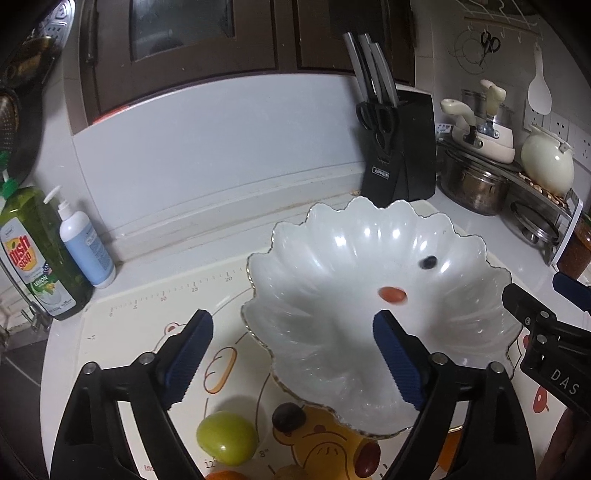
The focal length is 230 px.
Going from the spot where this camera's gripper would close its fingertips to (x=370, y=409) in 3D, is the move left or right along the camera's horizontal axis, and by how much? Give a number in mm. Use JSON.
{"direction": "right", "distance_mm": 58}

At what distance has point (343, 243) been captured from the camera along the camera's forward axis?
29.2 cm

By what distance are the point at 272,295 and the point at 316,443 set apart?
14.7 cm

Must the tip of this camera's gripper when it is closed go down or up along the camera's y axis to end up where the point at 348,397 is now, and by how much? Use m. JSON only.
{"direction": "down", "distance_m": 0.081}

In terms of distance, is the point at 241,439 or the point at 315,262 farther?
the point at 315,262

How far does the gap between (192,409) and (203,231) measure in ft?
0.957

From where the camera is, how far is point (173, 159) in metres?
0.302

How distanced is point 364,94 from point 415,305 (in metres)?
0.342

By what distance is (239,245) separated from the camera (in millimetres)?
350

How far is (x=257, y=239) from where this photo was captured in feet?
1.176

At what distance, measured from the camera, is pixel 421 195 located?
414 mm

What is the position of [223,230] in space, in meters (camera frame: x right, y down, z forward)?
(-0.122, -0.035, 0.386)

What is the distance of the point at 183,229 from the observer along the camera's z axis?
0.363 m

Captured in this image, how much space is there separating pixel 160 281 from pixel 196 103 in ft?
0.899

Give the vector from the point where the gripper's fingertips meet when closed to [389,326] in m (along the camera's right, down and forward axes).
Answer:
(0.044, 0.000, -0.037)

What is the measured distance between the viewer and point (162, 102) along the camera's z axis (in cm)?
24.1

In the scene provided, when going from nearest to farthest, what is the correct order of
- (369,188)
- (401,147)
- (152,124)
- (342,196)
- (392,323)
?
(392,323) < (152,124) < (401,147) < (369,188) < (342,196)

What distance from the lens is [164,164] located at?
0.299 m

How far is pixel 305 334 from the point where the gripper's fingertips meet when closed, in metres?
0.096

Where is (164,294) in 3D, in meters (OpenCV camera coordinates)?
(-0.180, 0.060, 0.278)

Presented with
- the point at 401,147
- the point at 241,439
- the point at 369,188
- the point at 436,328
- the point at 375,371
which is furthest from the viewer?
the point at 369,188

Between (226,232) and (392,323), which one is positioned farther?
(226,232)

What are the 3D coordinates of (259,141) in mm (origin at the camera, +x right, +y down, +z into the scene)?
(-55, -183, 346)

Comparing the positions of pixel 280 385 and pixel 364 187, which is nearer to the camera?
pixel 280 385

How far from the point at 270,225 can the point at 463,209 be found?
1.447 ft

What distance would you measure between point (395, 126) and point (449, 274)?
23.9cm

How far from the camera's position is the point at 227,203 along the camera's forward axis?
0.375 meters
